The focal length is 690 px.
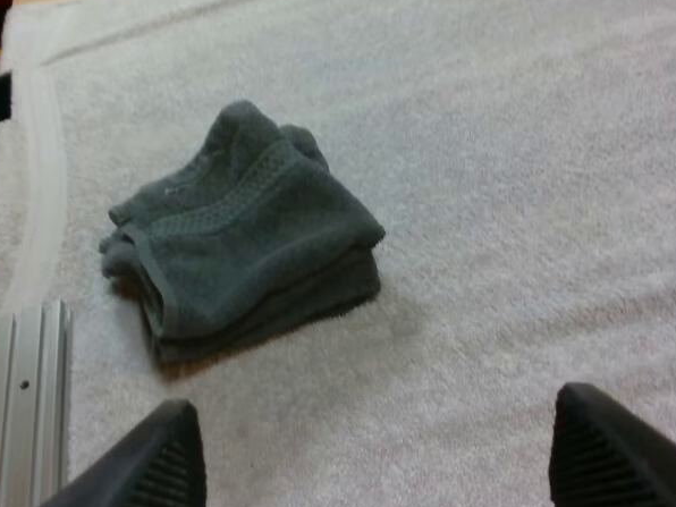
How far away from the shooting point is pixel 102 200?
51.7 cm

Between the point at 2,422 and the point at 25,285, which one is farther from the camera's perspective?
the point at 25,285

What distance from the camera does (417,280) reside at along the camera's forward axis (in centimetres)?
42.9

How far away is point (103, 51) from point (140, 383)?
352mm

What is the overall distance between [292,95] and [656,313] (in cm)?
31.7

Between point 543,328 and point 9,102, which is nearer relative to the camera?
point 543,328

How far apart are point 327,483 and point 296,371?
0.070m

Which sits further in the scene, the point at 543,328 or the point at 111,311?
the point at 111,311

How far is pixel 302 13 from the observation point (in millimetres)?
623

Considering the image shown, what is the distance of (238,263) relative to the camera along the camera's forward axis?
0.416 metres

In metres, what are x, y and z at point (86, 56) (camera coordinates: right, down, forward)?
(-0.225, -0.177, 0.632)

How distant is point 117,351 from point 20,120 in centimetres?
26.2

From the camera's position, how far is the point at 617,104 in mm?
493

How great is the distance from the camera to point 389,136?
20.15 inches

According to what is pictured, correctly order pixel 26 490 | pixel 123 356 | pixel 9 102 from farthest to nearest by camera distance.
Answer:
pixel 9 102 > pixel 123 356 > pixel 26 490

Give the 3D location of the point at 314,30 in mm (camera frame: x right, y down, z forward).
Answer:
(-20, -193, 605)

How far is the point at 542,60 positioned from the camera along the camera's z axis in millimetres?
535

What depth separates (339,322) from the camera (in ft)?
1.376

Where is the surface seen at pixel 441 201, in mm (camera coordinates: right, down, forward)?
(70, -35, 466)

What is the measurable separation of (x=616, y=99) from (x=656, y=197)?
95 millimetres

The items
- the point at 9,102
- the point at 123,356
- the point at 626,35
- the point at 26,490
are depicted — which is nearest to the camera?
the point at 26,490

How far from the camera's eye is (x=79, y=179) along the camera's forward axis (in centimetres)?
53.4

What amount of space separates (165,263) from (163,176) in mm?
136
